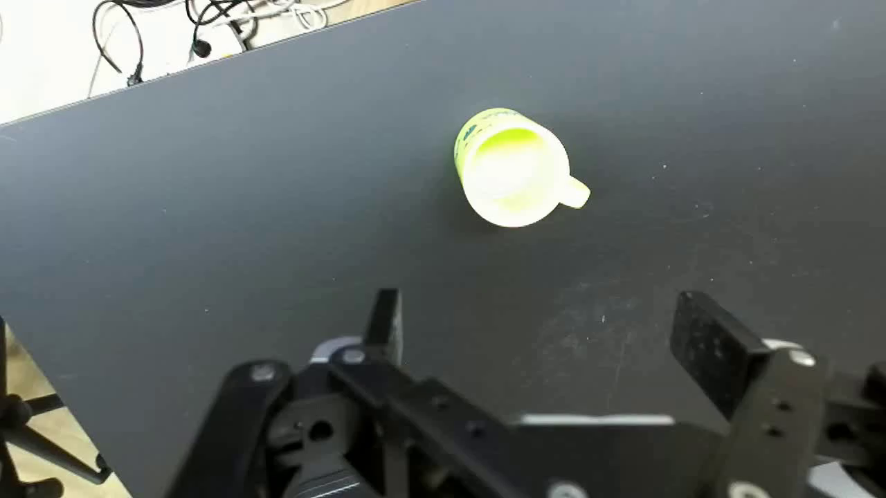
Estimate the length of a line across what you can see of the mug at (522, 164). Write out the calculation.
Actual span ≈ 8.6 cm
Endpoints: (466, 197), (560, 142)
Span in the image = sqrt((560 - 466)^2 + (197 - 142)^2) = 109 px
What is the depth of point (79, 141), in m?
0.462
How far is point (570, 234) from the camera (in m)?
0.537
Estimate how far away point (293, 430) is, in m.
0.110
